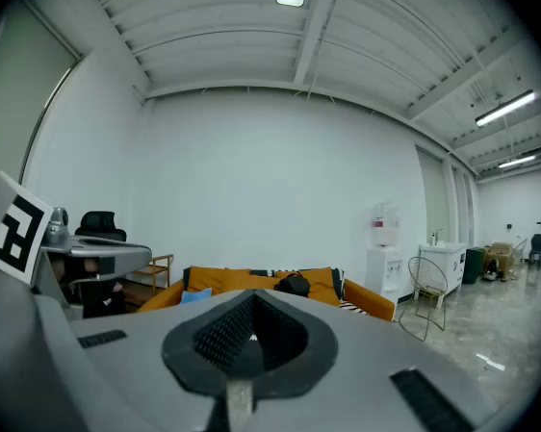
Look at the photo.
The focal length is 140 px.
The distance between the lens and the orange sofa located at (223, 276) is 1063 mm.
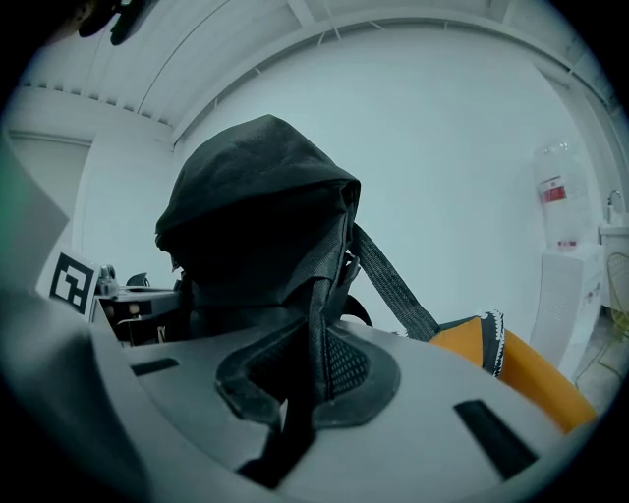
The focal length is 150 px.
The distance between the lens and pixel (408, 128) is 493 mm.
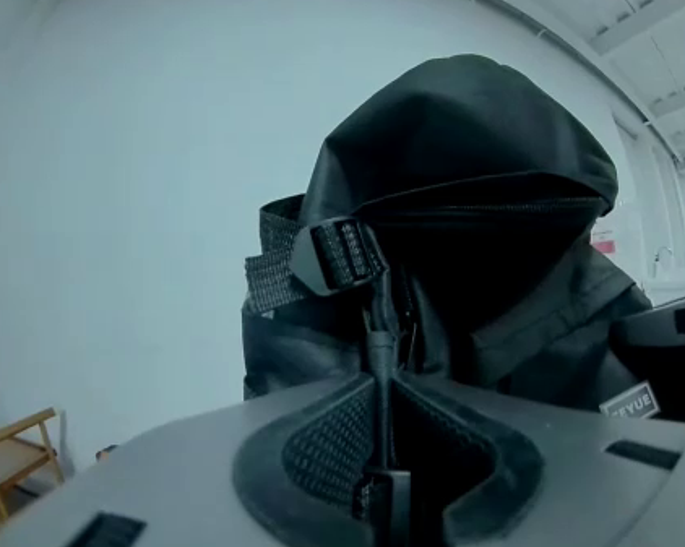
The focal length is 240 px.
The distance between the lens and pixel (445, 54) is 751 mm.
